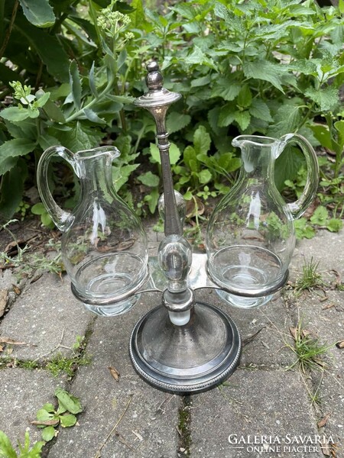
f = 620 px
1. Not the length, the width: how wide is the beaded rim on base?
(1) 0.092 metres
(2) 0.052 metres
(1) 0.092 metres
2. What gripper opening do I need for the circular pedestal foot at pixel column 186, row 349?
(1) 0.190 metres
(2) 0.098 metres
(2) 0.098 metres
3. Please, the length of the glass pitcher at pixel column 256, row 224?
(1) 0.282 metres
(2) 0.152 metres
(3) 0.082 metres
(2) 0.152 metres
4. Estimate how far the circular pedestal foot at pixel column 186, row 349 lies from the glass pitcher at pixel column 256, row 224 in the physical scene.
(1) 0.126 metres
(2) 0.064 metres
(1) 0.126 metres
